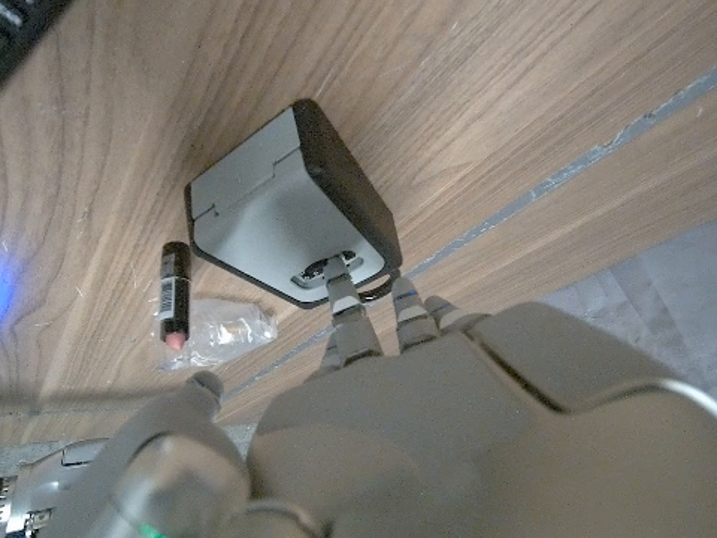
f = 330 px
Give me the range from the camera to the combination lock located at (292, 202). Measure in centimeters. 15.2 centimeters
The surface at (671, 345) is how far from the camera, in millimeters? 405 millimeters
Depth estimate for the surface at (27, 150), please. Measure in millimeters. 135 millimeters
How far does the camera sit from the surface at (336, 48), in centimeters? 14.3 centimeters
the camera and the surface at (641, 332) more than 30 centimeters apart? yes
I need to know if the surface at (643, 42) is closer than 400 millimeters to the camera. yes
